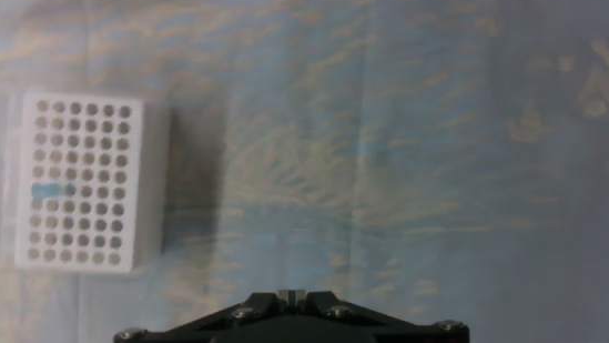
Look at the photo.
Where along the depth axis is the spot at pixel (x=420, y=38), counting from the camera (centimetres)? Leave out the unit.
38.2

Quick check: how far is the spot at pixel (x=405, y=316) from the spot at pixel (x=273, y=205) (centimetres)? Leave out the unit.
13.3

From the camera, how far is the spot at pixel (x=510, y=130) (centimetres)? Leave out the unit.
38.6

Looking at this photo, what's the depth of the spot at pixel (x=74, y=79) (centimetres)? Leave out the unit.
37.7

